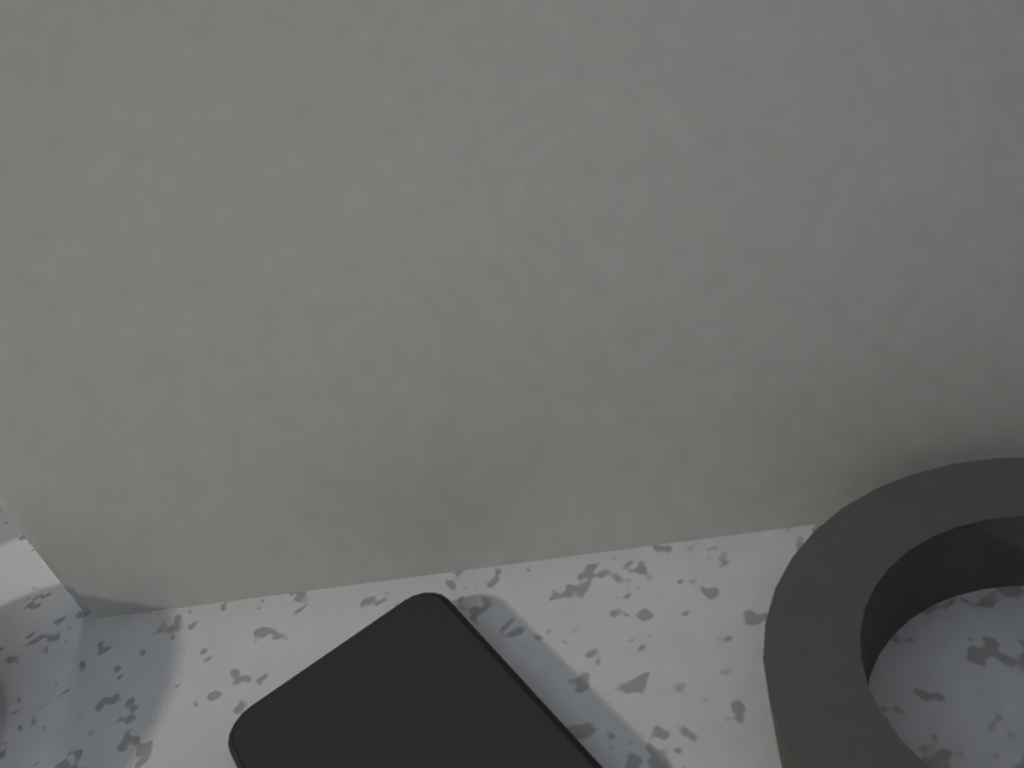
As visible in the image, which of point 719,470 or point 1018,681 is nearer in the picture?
point 1018,681

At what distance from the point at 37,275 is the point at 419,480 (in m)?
0.111

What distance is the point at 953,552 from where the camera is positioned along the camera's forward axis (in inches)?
8.75

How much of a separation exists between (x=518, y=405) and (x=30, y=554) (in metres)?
0.219

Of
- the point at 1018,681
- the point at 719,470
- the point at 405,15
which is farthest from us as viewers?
the point at 719,470

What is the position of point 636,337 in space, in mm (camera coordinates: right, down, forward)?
(30, -11, 230)

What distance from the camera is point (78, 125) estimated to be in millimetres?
208

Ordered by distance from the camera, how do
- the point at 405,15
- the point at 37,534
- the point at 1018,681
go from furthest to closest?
the point at 37,534
the point at 1018,681
the point at 405,15

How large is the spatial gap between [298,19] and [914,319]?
0.502 feet

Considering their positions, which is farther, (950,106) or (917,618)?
(917,618)

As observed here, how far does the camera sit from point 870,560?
21.7cm

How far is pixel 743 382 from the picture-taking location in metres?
0.235

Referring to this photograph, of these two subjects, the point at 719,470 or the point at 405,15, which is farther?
the point at 719,470

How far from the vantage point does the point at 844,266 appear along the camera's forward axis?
8.43 inches

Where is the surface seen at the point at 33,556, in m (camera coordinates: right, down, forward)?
(-0.178, 0.064, 0.350)

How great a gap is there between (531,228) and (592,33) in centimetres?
4.5

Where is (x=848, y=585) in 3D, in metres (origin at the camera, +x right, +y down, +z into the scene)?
(0.076, 0.046, 0.213)

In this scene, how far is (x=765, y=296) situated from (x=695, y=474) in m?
0.057

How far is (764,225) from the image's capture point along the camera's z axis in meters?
0.210

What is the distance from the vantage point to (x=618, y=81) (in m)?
0.193

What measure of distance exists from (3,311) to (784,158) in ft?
0.637

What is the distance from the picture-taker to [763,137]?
0.649 feet

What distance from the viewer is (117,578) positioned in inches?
11.75
